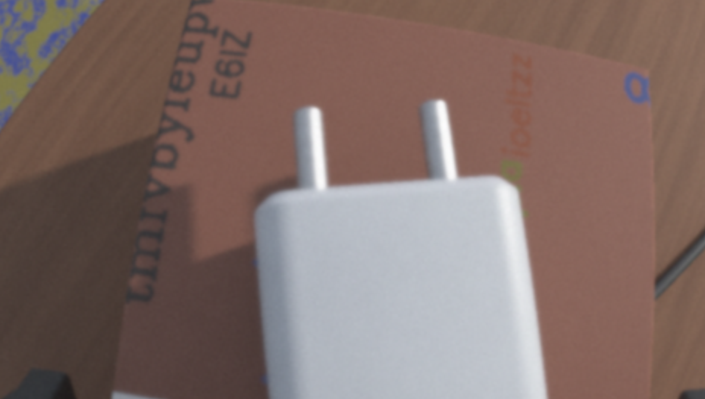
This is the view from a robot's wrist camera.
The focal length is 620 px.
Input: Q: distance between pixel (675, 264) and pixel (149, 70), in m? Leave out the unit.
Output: 0.159
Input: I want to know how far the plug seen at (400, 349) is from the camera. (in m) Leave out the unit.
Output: 0.072
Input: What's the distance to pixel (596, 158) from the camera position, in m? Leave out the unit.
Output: 0.107
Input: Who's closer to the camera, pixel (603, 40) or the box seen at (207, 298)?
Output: box seen at (207, 298)
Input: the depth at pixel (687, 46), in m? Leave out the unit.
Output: 0.183
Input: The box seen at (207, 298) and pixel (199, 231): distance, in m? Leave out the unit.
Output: 0.011
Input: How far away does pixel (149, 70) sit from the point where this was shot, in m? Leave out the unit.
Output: 0.166
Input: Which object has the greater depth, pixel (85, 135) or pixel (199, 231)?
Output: pixel (85, 135)
